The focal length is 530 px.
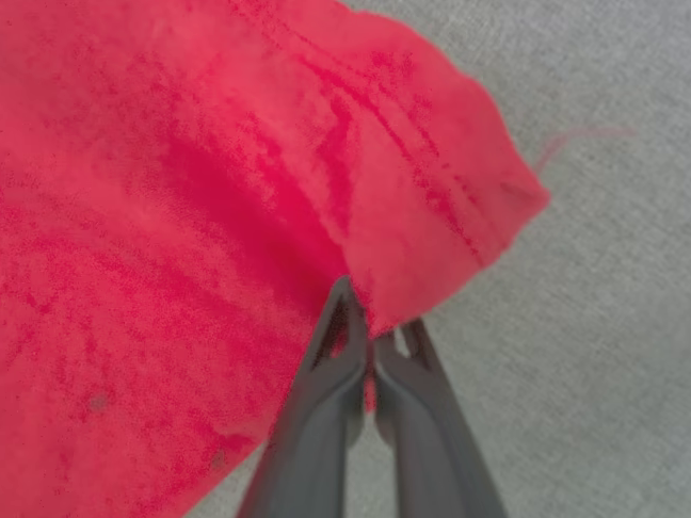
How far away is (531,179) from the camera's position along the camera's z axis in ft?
0.530

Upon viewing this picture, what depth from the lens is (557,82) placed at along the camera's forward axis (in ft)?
0.534

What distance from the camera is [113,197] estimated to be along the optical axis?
15.5 cm

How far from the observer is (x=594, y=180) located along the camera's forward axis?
16.4 centimetres

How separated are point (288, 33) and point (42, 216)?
0.091 meters

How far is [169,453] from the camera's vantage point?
0.527 feet

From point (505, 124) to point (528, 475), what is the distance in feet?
0.374

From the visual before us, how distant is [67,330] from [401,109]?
120 millimetres

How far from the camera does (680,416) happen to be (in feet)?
0.563

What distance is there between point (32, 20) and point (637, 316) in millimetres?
208

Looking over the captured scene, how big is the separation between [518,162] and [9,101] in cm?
15.3

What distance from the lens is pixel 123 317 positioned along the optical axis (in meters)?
0.159

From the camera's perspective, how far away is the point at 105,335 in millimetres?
159

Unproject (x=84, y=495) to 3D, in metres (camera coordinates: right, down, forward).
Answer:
(-0.080, 0.072, 0.160)

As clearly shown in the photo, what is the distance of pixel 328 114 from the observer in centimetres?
15.1

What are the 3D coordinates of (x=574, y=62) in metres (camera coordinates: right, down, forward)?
(0.073, -0.063, 0.163)

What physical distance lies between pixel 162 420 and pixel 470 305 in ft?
0.332

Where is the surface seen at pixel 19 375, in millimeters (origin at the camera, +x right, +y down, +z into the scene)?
(-98, 35, 157)
